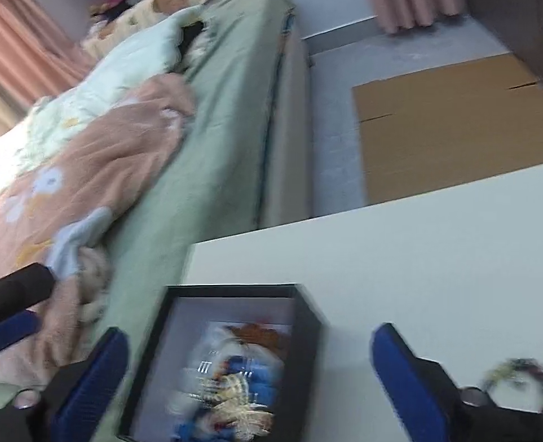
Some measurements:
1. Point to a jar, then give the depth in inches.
No jar in view, so I can't say.
